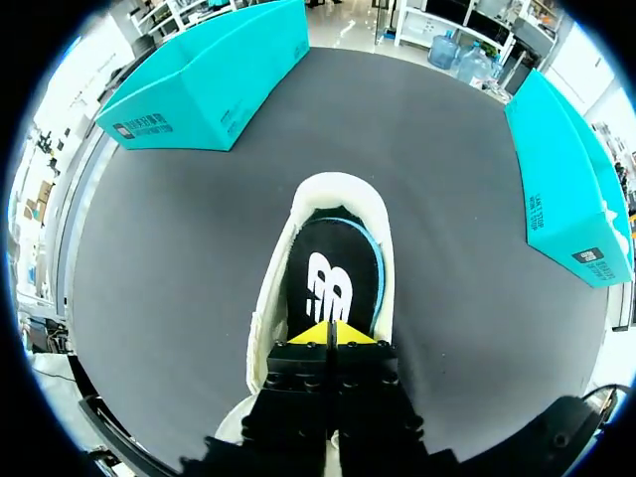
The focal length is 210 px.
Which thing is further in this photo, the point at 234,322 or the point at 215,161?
the point at 215,161

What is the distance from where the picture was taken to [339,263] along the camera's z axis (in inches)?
4.27

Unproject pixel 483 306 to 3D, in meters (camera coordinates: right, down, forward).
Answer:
(0.166, 0.069, 0.181)

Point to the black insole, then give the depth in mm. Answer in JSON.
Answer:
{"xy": [328, 273], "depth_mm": 109}

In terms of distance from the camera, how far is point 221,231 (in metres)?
0.208

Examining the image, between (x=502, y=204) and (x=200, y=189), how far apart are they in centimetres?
39.5

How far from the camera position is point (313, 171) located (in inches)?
8.65

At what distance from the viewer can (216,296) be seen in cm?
19.2

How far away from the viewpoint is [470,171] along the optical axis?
0.217 metres

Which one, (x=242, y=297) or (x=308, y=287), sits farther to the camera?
(x=242, y=297)

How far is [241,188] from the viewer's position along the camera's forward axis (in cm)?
21.8

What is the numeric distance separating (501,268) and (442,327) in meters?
0.106

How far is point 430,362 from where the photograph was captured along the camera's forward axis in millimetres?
172

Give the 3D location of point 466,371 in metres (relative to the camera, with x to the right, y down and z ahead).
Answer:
(0.148, 0.141, 0.166)

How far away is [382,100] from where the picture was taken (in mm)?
245

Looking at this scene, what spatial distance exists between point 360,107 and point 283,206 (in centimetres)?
17.5

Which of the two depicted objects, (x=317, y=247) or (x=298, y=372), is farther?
(x=317, y=247)

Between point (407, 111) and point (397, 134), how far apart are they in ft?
0.184
